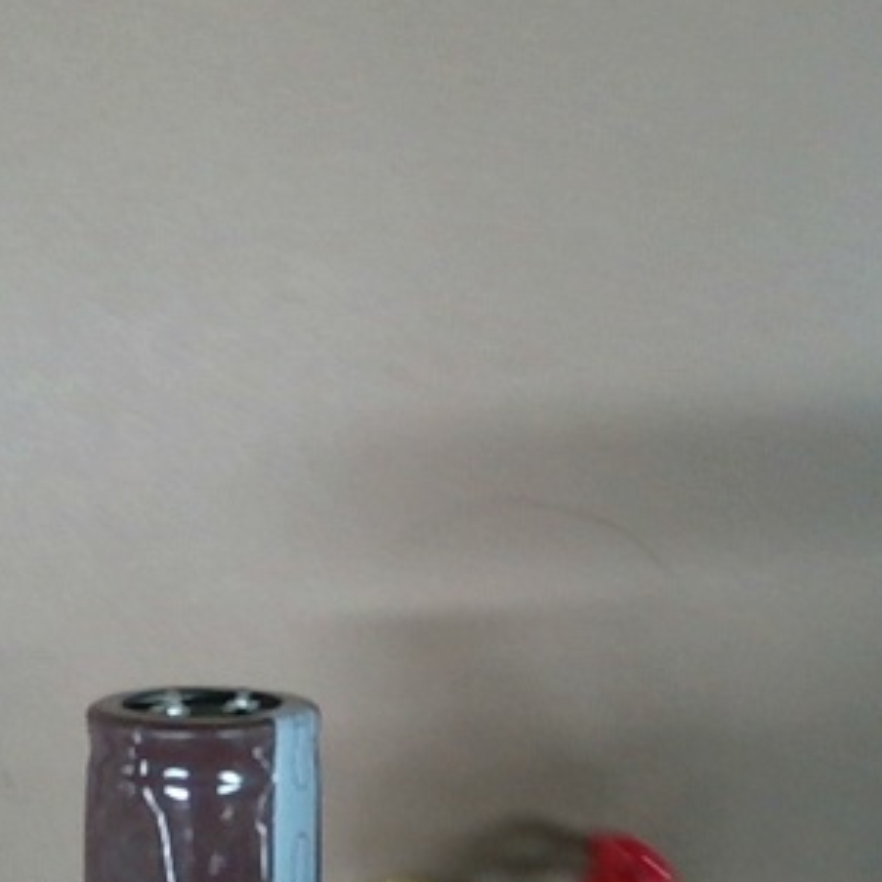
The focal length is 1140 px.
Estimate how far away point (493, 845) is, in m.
0.27
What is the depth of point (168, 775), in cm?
13.5
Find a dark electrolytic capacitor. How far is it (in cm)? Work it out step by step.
Pixel: (200, 871)
Opposite edges: (86, 832), (317, 832)
Apparent size = 317 − 86 = 231 px
True size ≈ 2.9 cm
Distance = focal length × true size / apparent size = 1140 × 2.9 / 231 = 14.3 cm
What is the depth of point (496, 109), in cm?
25.0
